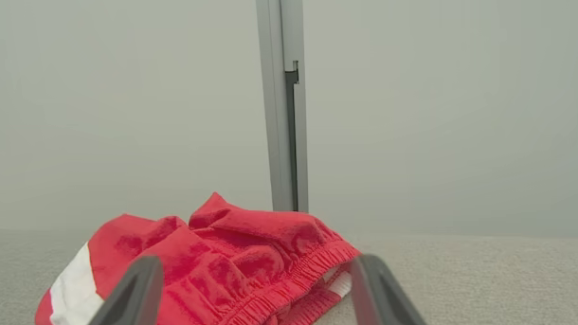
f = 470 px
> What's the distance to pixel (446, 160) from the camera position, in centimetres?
75.7 cm.
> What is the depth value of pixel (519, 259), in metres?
0.402 m.
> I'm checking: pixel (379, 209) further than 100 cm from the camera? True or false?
False.
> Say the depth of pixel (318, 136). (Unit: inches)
30.7 in.
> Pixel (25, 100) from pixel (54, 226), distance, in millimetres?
256 mm.
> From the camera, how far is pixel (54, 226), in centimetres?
91.2 cm.
